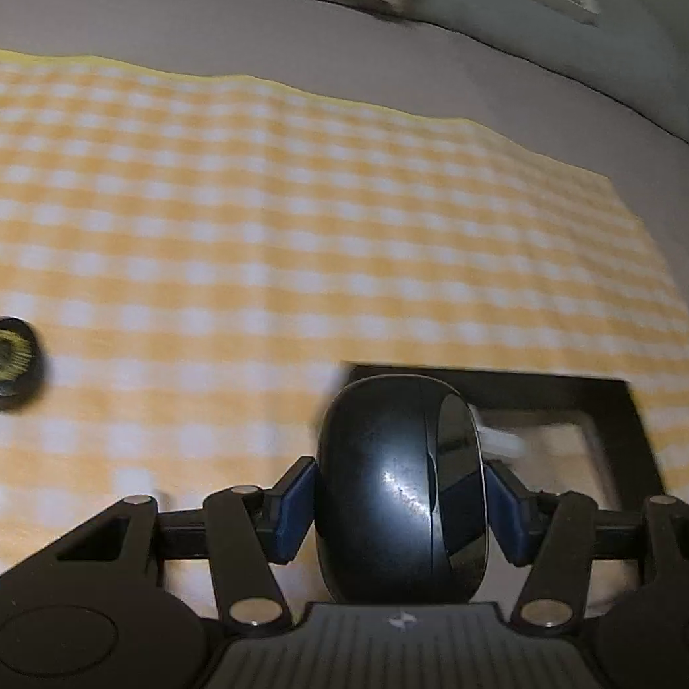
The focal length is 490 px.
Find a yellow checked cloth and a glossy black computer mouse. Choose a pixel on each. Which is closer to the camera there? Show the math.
Yellow checked cloth: at (198, 246), depth ≈ 31.1 cm
Glossy black computer mouse: at (400, 496), depth ≈ 12.1 cm
Depths: 12.1 < 31.1
Answer: glossy black computer mouse
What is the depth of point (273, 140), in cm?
39.6
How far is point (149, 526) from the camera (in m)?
0.083
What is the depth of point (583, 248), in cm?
49.7
